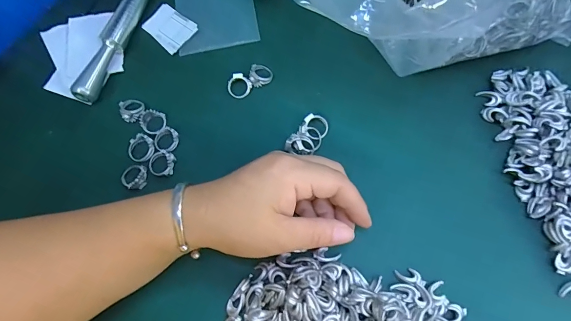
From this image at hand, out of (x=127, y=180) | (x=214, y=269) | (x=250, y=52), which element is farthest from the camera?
(x=250, y=52)

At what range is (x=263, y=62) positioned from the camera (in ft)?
1.080

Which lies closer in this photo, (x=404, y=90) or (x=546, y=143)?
(x=546, y=143)

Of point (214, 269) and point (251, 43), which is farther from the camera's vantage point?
point (251, 43)

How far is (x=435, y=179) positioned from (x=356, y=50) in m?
0.134

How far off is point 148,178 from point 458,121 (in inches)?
10.63

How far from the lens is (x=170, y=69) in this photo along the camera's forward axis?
339mm

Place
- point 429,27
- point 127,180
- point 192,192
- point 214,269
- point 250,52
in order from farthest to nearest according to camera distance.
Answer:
point 250,52, point 127,180, point 214,269, point 192,192, point 429,27

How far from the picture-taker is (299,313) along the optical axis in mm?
237

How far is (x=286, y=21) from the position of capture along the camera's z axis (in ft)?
1.128

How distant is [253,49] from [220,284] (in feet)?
0.694

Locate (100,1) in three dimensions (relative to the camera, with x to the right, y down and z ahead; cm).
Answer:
(-19.4, -16.7, 36.9)

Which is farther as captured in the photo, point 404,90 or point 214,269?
point 404,90

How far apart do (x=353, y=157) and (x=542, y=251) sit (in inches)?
6.18

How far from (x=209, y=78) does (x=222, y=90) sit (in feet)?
0.065

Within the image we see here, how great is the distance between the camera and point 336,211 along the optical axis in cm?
26.4

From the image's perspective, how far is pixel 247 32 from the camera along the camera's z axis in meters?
0.344

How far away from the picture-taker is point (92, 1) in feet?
1.193

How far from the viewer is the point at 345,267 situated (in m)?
0.258

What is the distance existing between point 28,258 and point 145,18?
0.245m

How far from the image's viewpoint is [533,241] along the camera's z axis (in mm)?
263

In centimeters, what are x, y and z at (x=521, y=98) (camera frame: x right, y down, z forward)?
(19.6, -5.1, 29.1)

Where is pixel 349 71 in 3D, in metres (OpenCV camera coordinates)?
(0.057, -0.080, 0.317)
